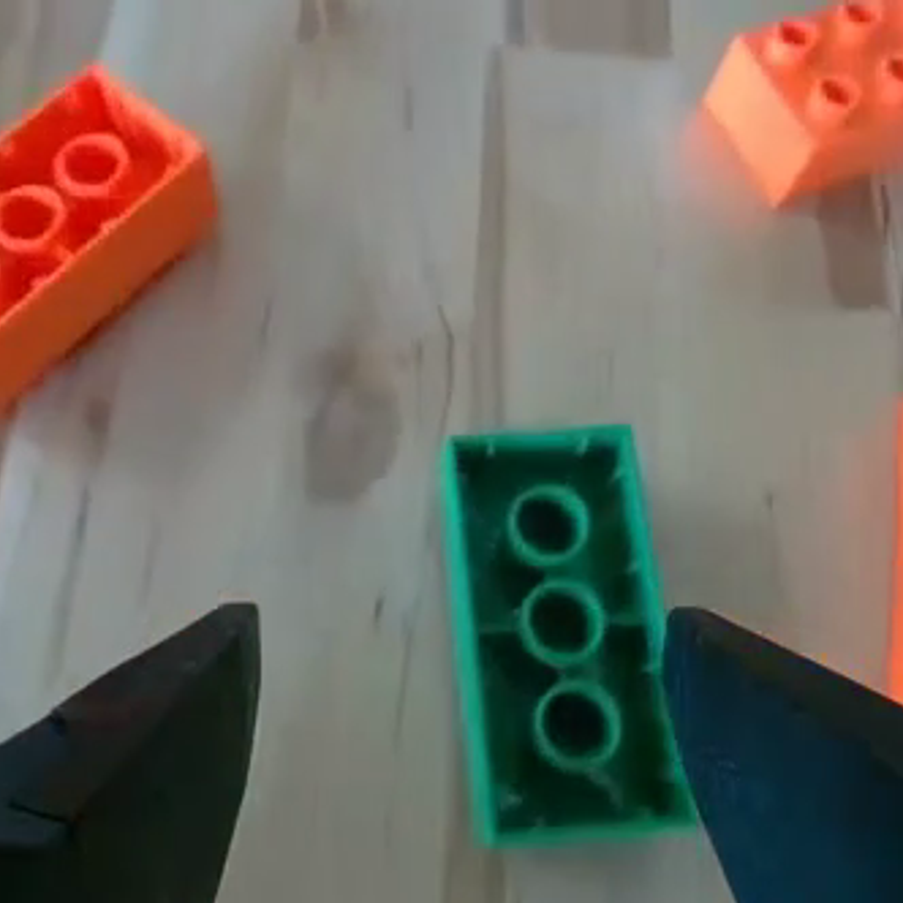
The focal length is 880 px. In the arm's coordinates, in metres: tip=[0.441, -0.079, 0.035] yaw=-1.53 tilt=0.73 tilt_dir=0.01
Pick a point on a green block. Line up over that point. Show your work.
Green block: at (558, 635)
Spot straight below the gripper: (456, 697)
Error right in the image ~ 0.017 m
Error up in the image ~ 0.010 m
Image right, in the arm's axes = (cos(yaw), sin(yaw)) = (cos(-1.53), sin(-1.53)) = (0.041, -0.999)
Image up, in the arm's axes = (-sin(yaw), cos(yaw)) = (0.999, 0.041)
Move = error right * image right + error up * image up = 0.017 * (0.041, -0.999) + 0.010 * (0.999, 0.041) = (0.011, -0.017) m
New position = tip + move = (0.441, -0.079) + (0.011, -0.017) = (0.452, -0.096) m
Distance to move = sqrt(0.011**2 + (-0.017)**2) = 0.02025 m
Lined up before the move (within 0.02 m)? 0.02025 >= 0.02, so no
